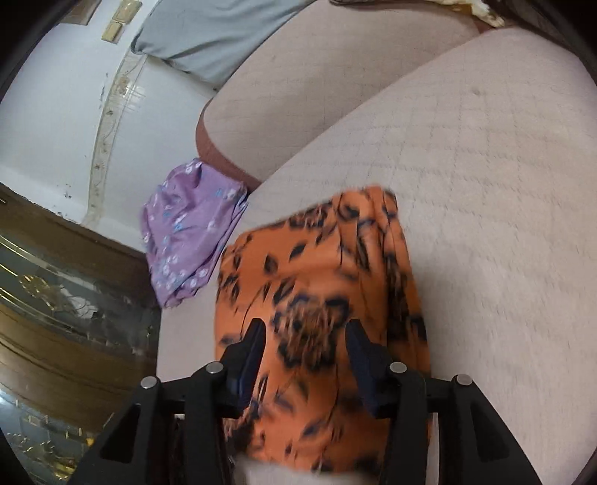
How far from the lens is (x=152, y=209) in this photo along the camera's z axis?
660 millimetres

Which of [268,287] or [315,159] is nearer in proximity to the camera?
[268,287]

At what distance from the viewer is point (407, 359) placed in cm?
12.6

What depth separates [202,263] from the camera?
18.88 inches

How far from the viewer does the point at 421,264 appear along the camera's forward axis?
0.562ft

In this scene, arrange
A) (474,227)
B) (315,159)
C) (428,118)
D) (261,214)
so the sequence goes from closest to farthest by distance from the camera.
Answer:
(474,227)
(428,118)
(315,159)
(261,214)

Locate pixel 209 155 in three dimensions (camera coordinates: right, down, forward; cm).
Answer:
(-21.6, -24.7, 45.9)

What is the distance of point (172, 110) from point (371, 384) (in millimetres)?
858

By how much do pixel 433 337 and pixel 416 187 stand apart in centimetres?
14.0

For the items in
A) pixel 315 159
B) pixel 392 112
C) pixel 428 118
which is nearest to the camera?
pixel 428 118

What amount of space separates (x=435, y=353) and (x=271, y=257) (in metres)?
0.175

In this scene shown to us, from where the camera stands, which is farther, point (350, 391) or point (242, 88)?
point (242, 88)

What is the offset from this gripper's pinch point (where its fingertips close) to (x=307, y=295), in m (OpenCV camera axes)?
(0.003, -0.010, 0.047)

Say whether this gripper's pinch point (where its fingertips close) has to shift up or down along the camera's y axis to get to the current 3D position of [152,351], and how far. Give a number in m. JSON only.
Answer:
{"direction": "down", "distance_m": 0.419}

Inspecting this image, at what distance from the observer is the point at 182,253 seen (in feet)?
1.560

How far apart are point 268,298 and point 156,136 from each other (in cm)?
81.3

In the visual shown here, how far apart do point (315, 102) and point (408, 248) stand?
329 mm

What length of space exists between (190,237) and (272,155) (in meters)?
0.260

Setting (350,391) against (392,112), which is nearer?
(350,391)

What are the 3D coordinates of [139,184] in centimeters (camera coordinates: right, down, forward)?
(-72.4, -34.3, 78.2)

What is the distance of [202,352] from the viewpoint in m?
0.386

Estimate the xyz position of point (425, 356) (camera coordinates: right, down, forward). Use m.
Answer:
(0.078, 0.061, 0.121)

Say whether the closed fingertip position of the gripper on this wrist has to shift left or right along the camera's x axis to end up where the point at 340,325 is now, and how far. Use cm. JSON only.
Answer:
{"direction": "right", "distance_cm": 2.4}

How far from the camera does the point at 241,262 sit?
26.2 centimetres

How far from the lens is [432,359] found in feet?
0.452

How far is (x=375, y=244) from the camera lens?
0.537 feet

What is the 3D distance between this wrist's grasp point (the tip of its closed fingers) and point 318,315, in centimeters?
3.7
